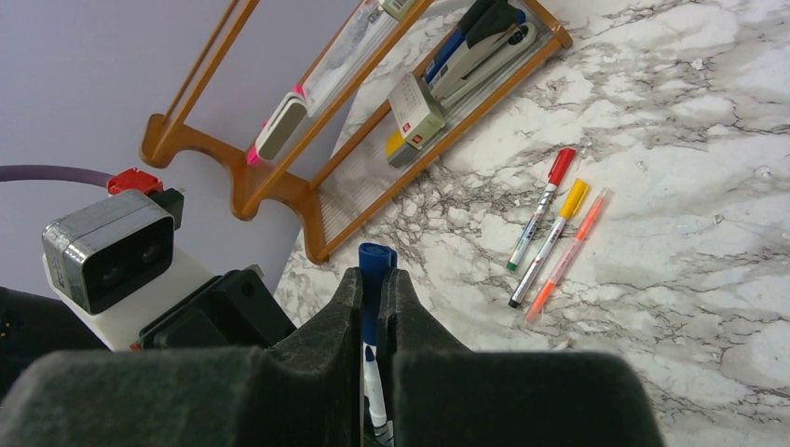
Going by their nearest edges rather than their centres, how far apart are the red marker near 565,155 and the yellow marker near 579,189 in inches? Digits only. 0.7
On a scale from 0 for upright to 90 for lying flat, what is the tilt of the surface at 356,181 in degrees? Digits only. 89
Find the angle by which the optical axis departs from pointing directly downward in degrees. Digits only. 51
